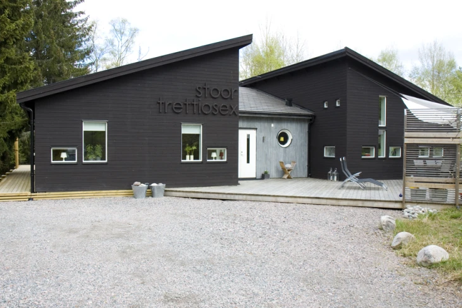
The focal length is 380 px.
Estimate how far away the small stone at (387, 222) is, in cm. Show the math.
Edges: (387, 215), (387, 231)
Actual span: about 27.5 cm
Span in the image = 231 - 215 = 16 px
Depth = focal length * actual span / span in the image = 380 * 27.5 / 16 = 653.1 cm
